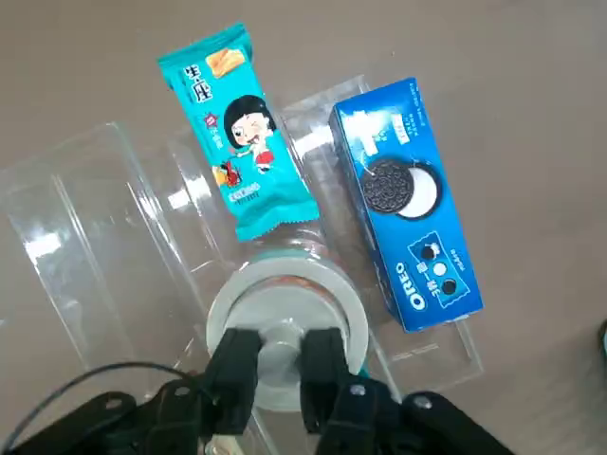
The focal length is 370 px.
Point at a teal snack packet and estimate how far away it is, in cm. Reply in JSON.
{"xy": [211, 78], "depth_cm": 21.3}
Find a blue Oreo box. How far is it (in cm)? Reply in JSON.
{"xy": [382, 132], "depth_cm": 25.8}
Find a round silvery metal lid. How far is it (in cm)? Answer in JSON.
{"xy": [289, 293], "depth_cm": 15.6}
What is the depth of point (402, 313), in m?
0.269
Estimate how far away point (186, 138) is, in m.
0.336
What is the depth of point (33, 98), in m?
0.331
